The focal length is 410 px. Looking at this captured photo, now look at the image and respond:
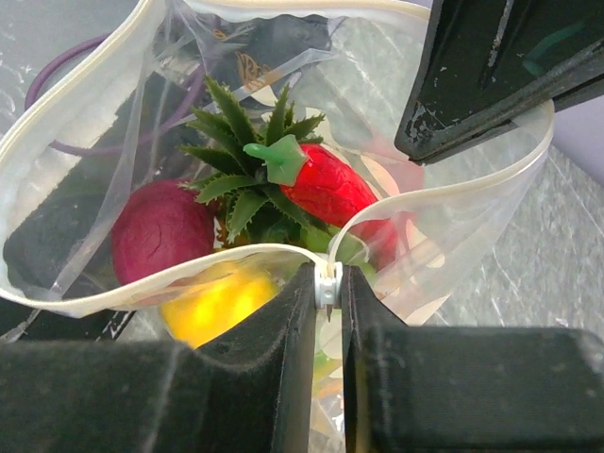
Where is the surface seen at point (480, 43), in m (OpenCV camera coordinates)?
(0.054, -0.055, 0.118)

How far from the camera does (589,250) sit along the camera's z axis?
2.002ft

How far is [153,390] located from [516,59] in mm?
122

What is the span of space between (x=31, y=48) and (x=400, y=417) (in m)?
0.505

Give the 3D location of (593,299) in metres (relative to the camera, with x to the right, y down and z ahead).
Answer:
(0.452, 0.114, 0.586)

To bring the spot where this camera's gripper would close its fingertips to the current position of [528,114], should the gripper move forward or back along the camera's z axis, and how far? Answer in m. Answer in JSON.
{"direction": "back", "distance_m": 0.030}

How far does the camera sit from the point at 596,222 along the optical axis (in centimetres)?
63.3

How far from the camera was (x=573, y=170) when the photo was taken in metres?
0.645

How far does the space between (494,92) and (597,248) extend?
66.3 cm

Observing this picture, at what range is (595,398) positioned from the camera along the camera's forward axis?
28 millimetres

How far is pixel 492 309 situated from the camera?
20.45 inches

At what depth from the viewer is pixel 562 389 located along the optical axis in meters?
0.029

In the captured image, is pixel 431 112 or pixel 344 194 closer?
pixel 431 112

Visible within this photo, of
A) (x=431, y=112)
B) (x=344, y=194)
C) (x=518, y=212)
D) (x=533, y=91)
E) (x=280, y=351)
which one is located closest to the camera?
(x=280, y=351)

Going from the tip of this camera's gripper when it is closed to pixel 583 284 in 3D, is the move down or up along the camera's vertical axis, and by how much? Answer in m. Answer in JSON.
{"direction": "down", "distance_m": 0.072}

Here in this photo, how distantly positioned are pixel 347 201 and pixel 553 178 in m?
0.596

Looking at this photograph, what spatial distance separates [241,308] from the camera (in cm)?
19.0

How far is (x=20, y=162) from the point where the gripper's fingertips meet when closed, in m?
0.122

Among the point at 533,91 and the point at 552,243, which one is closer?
the point at 533,91

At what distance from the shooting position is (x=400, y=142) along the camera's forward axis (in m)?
0.147

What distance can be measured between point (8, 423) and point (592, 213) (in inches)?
31.07

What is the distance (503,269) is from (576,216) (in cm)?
19.8

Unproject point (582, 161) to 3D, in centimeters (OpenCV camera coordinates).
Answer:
(49.9, -11.6, 67.3)

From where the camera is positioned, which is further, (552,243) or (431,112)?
(552,243)

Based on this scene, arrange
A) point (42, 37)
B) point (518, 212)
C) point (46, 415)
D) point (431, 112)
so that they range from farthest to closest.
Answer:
point (518, 212)
point (42, 37)
point (431, 112)
point (46, 415)

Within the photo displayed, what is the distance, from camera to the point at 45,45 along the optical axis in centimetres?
42.3

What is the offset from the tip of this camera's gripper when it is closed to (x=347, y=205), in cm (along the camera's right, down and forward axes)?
(0.9, -2.7, 2.8)
